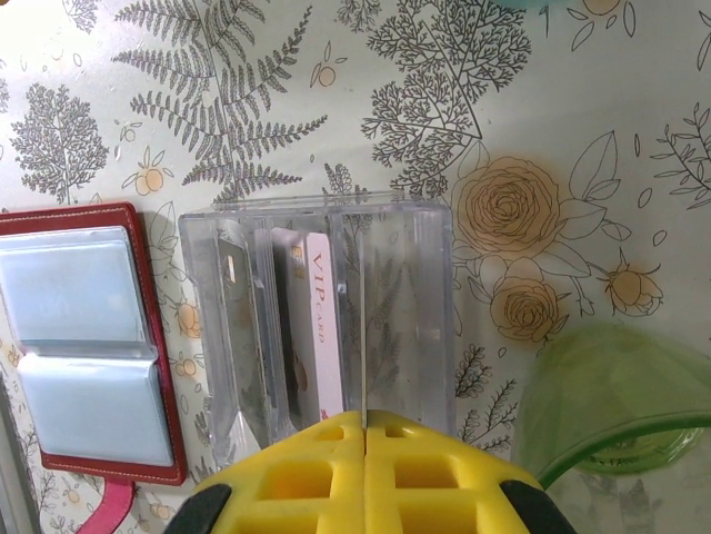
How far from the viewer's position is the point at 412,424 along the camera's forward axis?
0.082 meters

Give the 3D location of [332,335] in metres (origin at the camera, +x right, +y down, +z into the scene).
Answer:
(-0.008, 0.022, 0.140)

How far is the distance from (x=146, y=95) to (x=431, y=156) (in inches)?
5.46

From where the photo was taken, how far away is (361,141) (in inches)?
7.09

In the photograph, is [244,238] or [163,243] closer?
[244,238]

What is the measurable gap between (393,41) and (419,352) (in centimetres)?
12.8

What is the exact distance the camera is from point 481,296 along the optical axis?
7.04 inches

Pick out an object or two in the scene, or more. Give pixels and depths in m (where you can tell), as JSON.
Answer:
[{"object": "cup", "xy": [622, 401]}, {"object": "box", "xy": [400, 267], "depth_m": 0.183}]

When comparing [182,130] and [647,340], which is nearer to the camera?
[647,340]

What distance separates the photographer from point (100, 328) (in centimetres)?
23.0

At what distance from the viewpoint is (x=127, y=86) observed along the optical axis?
20.6 cm

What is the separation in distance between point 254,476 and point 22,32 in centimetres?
26.3

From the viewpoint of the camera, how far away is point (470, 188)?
6.76 inches

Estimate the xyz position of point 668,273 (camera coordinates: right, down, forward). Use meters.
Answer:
(0.114, 0.002, 0.158)

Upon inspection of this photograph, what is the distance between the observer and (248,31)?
184 mm

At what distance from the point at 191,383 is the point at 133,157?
0.120 metres

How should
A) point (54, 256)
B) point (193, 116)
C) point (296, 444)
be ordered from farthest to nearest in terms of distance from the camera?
point (54, 256) → point (193, 116) → point (296, 444)

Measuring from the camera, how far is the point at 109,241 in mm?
216
